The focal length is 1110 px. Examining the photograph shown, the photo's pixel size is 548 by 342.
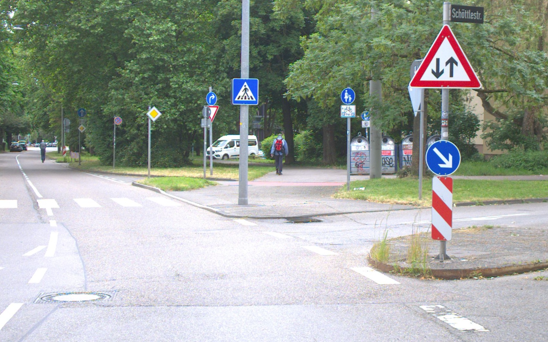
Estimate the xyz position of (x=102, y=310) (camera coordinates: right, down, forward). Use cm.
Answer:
(-159, 129, 1028)

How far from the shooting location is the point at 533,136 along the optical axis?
50811 mm

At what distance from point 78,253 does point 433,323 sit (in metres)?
7.24

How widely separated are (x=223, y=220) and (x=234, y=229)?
2175mm

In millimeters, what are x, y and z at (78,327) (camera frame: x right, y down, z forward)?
(-1639, 1305, 9305)

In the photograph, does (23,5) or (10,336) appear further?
(23,5)

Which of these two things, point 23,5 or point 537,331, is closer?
point 537,331

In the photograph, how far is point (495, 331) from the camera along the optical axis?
9129mm

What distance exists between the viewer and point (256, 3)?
190 feet

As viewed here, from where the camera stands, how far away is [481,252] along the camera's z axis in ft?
47.5

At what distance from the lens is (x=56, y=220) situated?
2238 cm

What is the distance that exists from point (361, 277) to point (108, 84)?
5539cm

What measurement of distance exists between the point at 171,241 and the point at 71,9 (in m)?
47.3

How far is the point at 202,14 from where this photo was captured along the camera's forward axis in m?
72.2

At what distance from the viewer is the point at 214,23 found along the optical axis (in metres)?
60.9

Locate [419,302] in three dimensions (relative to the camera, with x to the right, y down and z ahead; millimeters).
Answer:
(1410, 1267, 10730)

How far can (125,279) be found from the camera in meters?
12.5

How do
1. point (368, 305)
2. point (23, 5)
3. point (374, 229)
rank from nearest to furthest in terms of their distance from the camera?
point (368, 305)
point (374, 229)
point (23, 5)

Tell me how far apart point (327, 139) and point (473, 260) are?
59.0 metres

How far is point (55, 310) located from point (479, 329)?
3.90 meters

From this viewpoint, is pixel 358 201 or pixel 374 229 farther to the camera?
pixel 358 201

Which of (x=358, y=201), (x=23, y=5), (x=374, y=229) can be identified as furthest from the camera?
(x=23, y=5)

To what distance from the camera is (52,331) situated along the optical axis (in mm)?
9096
